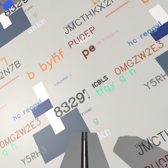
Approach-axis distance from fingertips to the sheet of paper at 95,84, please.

4.4 centimeters

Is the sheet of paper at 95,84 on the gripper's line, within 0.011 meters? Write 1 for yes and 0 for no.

0

